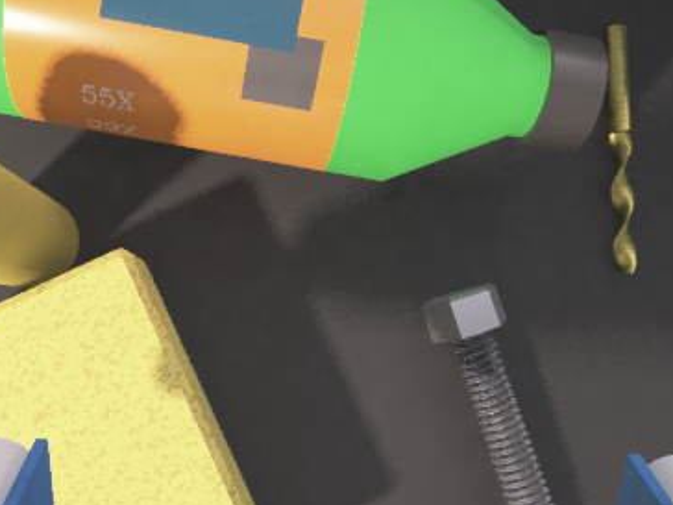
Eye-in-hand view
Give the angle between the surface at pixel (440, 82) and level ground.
39 degrees
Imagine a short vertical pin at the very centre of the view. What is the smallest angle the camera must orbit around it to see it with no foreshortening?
81 degrees
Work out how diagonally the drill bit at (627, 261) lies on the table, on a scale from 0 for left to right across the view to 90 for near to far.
89 degrees
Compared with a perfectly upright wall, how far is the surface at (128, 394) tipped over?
90 degrees
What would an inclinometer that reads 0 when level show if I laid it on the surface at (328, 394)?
0 degrees
